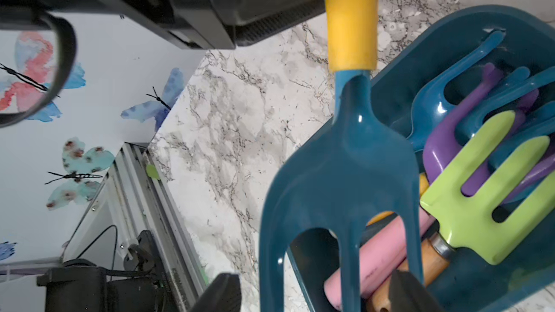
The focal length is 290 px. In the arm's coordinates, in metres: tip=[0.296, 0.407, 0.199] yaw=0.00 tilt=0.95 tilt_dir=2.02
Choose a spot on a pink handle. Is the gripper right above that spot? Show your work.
Pink handle: at (381, 251)
Where the gripper would land: (421, 263)
Gap right in the image ≈ -0.020 m
Gap up in the image ≈ 0.009 m
Image right, in the arm's axes = (cos(yaw), sin(yaw)) = (cos(0.00), sin(0.00)) = (1.000, 0.000)
Image up, in the arm's axes = (-sin(yaw), cos(yaw)) = (0.000, 1.000)
Move = gap right × image right + gap up × image up = -0.020 × (1.000, 0.000) + 0.009 × (0.000, 1.000) = (-0.020, 0.009) m
Target = tip + move = (0.296, 0.407) + (-0.020, 0.009) = (0.276, 0.416) m
Length of the move = √((-0.020)² + 0.009²) = 0.022 m
Lined up (within 0.02 m)? 0.022 ≥ 0.02, so no
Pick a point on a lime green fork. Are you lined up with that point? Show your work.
Lime green fork: at (470, 202)
Where the gripper would land: (421, 263)
Gap right in the image ≈ 0.047 m
Gap up in the image ≈ 0.041 m
Image right, in the arm's axes = (cos(yaw), sin(yaw)) = (cos(0.00), sin(0.00)) = (1.000, 0.000)
Image up, in the arm's axes = (-sin(yaw), cos(yaw)) = (0.000, 1.000)
Move = gap right × image right + gap up × image up = 0.047 × (1.000, 0.000) + 0.041 × (0.000, 1.000) = (0.047, 0.041) m
Target = tip + move = (0.296, 0.407) + (0.047, 0.041) = (0.343, 0.448) m
Length of the move = √(0.047² + 0.041²) = 0.062 m
Lined up (within 0.02 m)? 0.062 ≥ 0.02, so no
